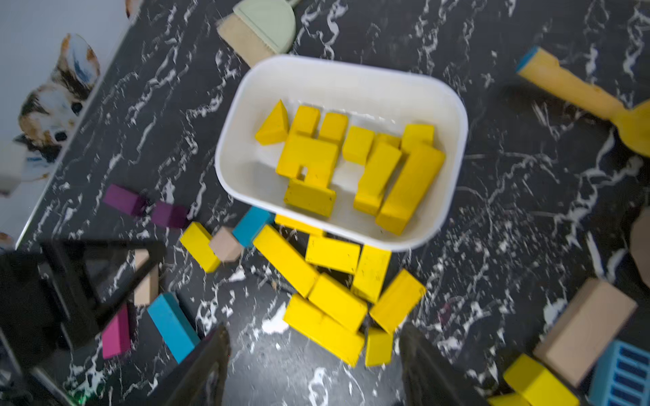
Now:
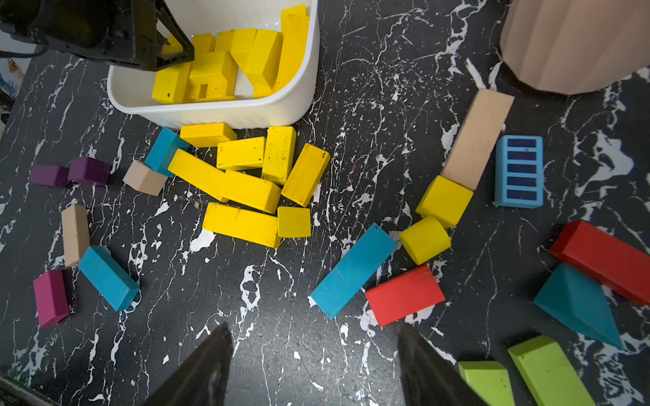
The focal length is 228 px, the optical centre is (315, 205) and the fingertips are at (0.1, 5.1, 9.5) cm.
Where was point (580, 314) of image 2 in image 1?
out of view
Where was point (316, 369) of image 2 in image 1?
out of view
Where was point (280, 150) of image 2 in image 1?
[375, 269]
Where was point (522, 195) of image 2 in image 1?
out of view
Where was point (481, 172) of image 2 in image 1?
[584, 370]
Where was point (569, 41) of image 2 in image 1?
out of view
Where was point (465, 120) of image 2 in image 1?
[576, 305]
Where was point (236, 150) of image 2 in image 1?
[328, 251]
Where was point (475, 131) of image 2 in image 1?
[588, 326]
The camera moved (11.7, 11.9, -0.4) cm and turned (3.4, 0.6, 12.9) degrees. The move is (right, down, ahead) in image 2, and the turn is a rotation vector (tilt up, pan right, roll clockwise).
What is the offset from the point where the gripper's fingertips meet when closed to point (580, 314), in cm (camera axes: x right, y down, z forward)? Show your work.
Same point in image 1: out of view, so can't triangulate
Depth by eye ≈ 15.2 cm
Right of the camera ≈ 17.7 cm
Down from the camera ≈ 6.7 cm
From the fingertips = (right, down, depth) − fingertips = (17.7, 6.7, 15.2) − (0.1, 5.1, 9.5) = (17.6, 1.6, 5.7) cm
Between the fingers? no
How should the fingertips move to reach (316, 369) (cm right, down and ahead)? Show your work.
Same point in image 1: out of view, so can't triangulate
Depth by eye ≈ 21.7 cm
Right of the camera ≈ 0.1 cm
Down from the camera ≈ 14.5 cm
From the fingertips = (right, down, depth) − fingertips = (0.1, 14.5, 21.7) − (0.1, 5.1, 9.5) = (0.0, 9.4, 12.2) cm
Between the fingers? no
